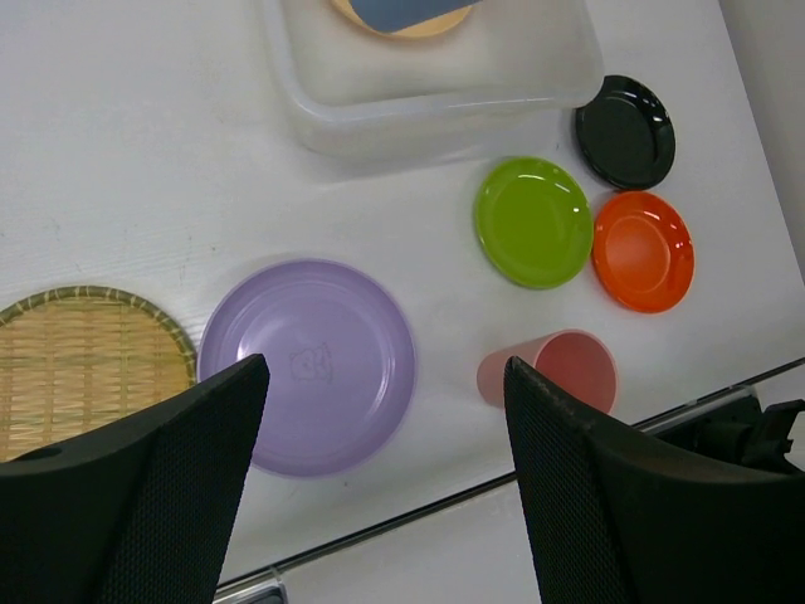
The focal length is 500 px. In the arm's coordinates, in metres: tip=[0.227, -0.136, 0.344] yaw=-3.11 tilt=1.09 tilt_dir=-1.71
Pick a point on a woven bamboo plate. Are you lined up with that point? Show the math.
Woven bamboo plate: at (91, 355)
Where the gripper would land if lowered vertically: (283, 383)
Error right in the image ≈ -0.159 m
Error up in the image ≈ 0.020 m
Image right, in the arm's axes = (cos(yaw), sin(yaw)) = (cos(-3.11), sin(-3.11)) = (-1.000, -0.032)
Image up, in the arm's axes = (-sin(yaw), cos(yaw)) = (0.032, -1.000)
Move = error right × image right + error up × image up = -0.159 × (-1.000, -0.032) + 0.020 × (0.032, -1.000) = (0.160, -0.015) m
Goal = tip + move = (0.227, -0.136) + (0.160, -0.015) = (0.387, -0.151) m
Length of the move = √(0.160² + (-0.015)²) = 0.161 m
Lined up (within 0.02 m)? 0.161 ≥ 0.02, so no
